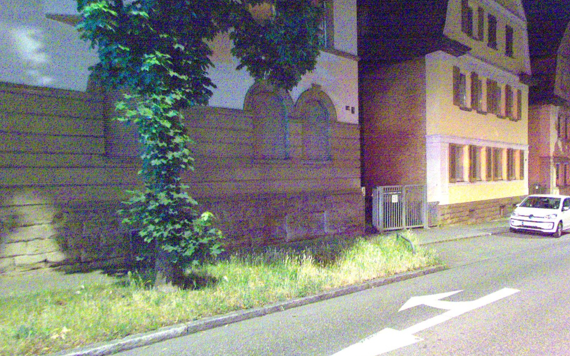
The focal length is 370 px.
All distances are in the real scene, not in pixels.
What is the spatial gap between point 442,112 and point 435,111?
29 cm

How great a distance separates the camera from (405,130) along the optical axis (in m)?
15.7

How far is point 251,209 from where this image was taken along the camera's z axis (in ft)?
29.3

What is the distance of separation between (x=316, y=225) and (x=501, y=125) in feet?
41.6

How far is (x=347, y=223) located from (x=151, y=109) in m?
7.44

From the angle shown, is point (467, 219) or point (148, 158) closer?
point (148, 158)

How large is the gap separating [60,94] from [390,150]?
12.9 m

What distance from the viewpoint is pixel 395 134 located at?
16099 mm

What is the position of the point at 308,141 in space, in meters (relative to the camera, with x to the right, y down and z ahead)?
(0.67, -0.97, 10.34)

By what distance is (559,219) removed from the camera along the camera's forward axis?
41.6 feet

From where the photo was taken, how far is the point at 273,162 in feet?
30.6

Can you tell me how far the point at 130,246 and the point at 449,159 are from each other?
40.2 feet

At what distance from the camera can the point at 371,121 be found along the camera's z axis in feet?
56.0

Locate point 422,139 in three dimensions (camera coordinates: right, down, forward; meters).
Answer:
(5.62, -1.51, 15.04)

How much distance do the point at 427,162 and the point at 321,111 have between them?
647cm

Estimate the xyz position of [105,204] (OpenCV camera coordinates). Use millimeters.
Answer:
(-3300, 471, 7041)

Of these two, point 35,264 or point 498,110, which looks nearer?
point 35,264

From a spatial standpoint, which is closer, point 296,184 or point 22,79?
point 22,79

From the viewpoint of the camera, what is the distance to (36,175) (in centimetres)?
641

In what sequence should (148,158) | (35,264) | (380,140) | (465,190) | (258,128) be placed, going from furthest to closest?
(380,140) → (465,190) → (258,128) → (35,264) → (148,158)

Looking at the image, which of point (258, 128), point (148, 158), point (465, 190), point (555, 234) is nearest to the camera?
point (148, 158)

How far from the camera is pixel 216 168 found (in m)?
8.42

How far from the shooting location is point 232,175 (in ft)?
28.5
